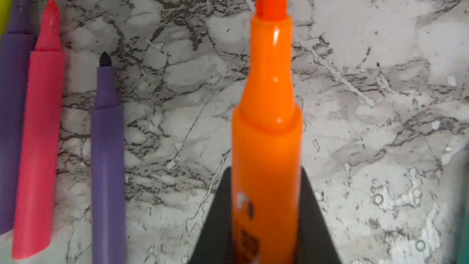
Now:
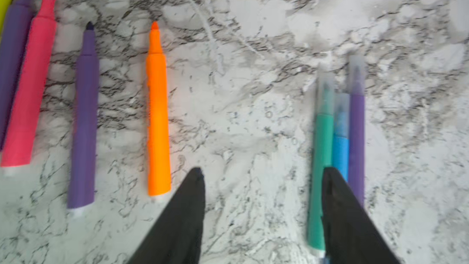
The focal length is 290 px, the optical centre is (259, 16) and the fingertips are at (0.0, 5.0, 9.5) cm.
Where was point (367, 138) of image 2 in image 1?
out of view
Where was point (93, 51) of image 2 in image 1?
[112, 98]
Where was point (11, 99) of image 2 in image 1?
[17, 168]
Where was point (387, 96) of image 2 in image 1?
out of view
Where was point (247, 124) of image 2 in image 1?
[341, 211]
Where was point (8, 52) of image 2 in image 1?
[5, 104]
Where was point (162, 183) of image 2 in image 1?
out of view
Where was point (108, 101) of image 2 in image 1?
[139, 164]
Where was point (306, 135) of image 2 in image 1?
[442, 238]
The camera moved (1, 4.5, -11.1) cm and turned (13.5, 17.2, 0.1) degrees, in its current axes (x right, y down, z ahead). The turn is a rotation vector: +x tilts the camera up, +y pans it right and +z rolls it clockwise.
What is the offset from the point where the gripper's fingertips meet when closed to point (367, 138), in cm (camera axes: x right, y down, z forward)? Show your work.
Same point in image 1: out of view, so can't triangulate
Depth ≈ 26.9 cm
Right of the camera ≈ 10.0 cm
Down from the camera ≈ 10.6 cm
From the fingertips = (right, down, depth) - fingertips = (10.0, 10.6, 26.9) - (0.0, 5.0, 9.5) = (10.0, 5.6, 17.4) cm
Between the fingers? no
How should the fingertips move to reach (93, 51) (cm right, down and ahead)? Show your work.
Same point in image 1: (112, 98)
Lens distortion: small
With the camera's turn undone = (112, 98) rotated by (-13.5, -17.2, -0.1) degrees = (-52, 214)
Shift in y = 214 - 51 = 163 px
Pixels from centre = 214 - 16 = 198 px
Depth = (focal length · move down - pixels from centre · move ahead) / shift = (290 · 4.5 - 198 · (-11.1)) / 163 = (1305 - (-2197.8)) / 163 = 3502.8 / 163 = 21.5 cm
Right of the camera = (x - centre x) · depth / focal length = (93 - 259) · 21.5 / 290 = -12.3 cm
Down from the camera = (y - centre y) · depth / focal length = (51 - 16) · 21.5 / 290 = 2.6 cm
From the fingertips = (right, down, depth) - fingertips = (-12.3, 2.6, 21.5) - (0.0, 5.0, 9.5) = (-12.3, -2.4, 12.0) cm
Between the fingers? no
